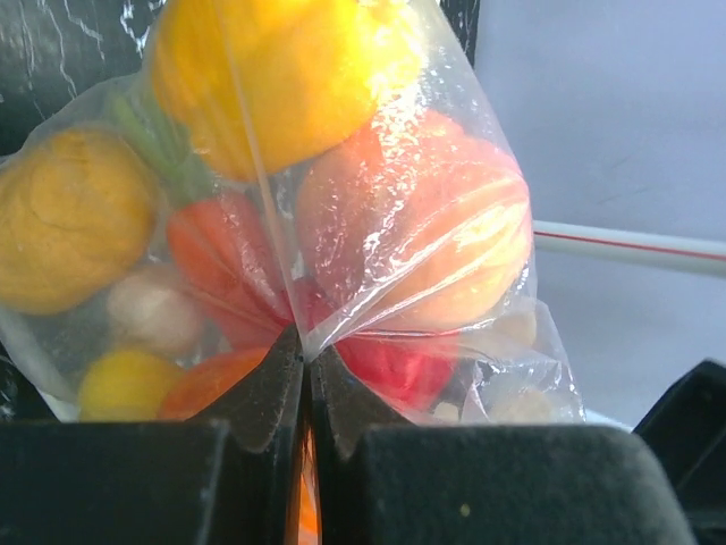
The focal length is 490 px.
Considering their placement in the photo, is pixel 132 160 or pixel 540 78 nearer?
pixel 132 160

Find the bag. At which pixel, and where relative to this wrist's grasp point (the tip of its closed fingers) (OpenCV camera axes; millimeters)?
(357, 170), offset (16, -46, -17)

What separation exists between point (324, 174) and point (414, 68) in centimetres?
4.2

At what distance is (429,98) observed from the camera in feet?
0.474

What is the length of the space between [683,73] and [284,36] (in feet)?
2.166

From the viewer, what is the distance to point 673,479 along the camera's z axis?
20.6cm

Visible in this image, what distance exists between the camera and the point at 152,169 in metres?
0.162

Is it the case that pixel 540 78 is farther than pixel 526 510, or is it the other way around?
pixel 540 78

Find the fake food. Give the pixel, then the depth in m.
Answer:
[57, 221], 0.169 m

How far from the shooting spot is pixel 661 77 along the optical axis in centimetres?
63.5

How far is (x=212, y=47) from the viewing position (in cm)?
13.5

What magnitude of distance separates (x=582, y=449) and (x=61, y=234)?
18.6 cm

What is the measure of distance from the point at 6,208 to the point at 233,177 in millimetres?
102

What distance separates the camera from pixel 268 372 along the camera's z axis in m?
0.101

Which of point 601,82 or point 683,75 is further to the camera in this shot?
point 601,82

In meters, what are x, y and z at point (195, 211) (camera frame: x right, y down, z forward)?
(-0.052, -0.019, 0.148)

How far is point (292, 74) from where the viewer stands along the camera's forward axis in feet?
0.420

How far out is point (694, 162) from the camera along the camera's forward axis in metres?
0.637

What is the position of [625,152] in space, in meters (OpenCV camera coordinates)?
(0.341, -0.156, 0.676)
